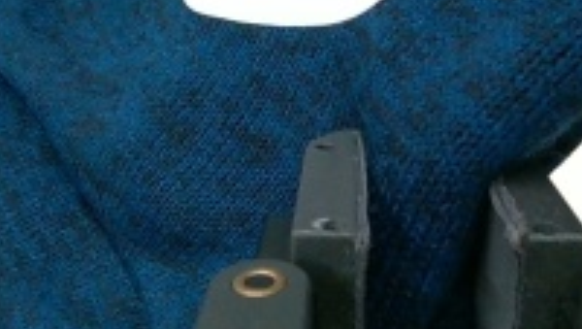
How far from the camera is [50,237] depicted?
13.2 centimetres

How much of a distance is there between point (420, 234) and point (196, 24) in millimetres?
73

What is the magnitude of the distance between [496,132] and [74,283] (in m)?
0.086

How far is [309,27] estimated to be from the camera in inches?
4.18

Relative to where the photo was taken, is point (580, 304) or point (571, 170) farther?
point (571, 170)

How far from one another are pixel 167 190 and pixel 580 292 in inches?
3.18

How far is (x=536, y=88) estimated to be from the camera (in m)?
0.076

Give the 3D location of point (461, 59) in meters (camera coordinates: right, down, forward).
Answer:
(0.023, -0.014, 0.081)

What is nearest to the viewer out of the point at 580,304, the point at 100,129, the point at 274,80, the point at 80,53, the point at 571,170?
the point at 580,304

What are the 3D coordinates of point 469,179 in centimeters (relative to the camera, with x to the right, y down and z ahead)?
(2.4, 0.2, 8.1)

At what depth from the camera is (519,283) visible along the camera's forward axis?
7.0cm

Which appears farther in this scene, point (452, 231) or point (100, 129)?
point (100, 129)

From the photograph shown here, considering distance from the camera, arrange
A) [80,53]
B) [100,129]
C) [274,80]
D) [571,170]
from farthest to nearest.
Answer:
[571,170] → [80,53] → [100,129] → [274,80]

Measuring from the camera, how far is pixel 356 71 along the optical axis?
95 millimetres

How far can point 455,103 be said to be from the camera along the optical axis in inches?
3.17

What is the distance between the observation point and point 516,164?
0.270 feet

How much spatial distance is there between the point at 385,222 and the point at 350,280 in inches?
0.78

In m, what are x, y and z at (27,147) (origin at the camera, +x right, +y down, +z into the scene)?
(-0.061, -0.004, 0.154)

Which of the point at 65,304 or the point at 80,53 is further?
the point at 80,53

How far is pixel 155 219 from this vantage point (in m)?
0.127

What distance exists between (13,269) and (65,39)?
0.068m

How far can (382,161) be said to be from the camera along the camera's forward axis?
88 mm
